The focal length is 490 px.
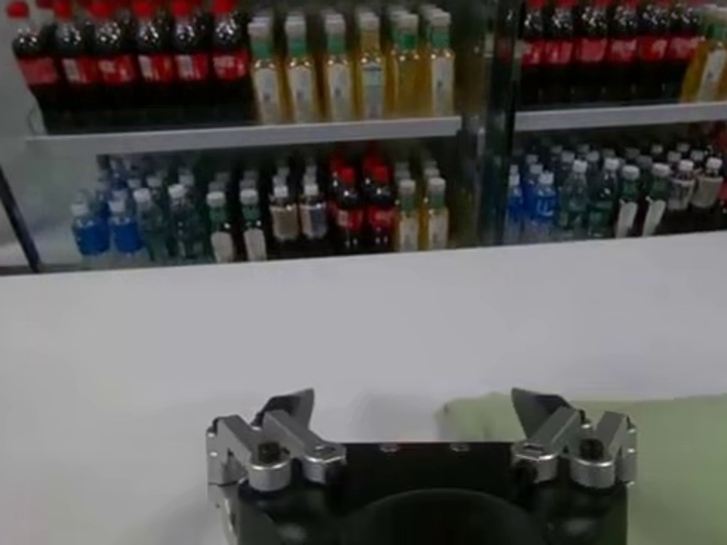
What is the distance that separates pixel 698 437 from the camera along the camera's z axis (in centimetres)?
23.9

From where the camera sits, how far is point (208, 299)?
35.7cm

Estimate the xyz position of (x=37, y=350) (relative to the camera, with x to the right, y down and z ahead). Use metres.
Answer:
(-0.207, 0.049, 0.317)

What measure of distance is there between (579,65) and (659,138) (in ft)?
1.519

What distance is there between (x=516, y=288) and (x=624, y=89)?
3.151 ft

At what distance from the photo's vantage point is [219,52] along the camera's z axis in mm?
966

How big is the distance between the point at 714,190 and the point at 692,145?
0.164 metres

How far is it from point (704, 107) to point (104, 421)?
1.287m

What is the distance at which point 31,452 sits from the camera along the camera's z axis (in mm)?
251

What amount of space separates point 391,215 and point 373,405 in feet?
2.963

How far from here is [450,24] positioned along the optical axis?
997mm

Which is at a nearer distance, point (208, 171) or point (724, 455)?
point (724, 455)

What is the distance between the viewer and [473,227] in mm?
1098

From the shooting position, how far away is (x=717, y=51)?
1.033 meters

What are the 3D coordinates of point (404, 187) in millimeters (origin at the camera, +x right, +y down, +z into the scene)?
(97, -195, 1125)

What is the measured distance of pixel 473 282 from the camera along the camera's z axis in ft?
1.194

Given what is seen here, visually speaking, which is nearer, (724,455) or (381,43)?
(724,455)

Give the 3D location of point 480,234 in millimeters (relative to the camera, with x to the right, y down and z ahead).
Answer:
(266, -85, 1099)

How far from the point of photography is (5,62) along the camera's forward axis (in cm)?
95.2

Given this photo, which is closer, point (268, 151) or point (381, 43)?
point (381, 43)

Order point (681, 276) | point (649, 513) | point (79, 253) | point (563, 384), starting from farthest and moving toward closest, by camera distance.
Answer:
point (79, 253) > point (681, 276) > point (563, 384) > point (649, 513)

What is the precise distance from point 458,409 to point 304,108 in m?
0.884

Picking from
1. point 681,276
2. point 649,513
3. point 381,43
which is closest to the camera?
point 649,513
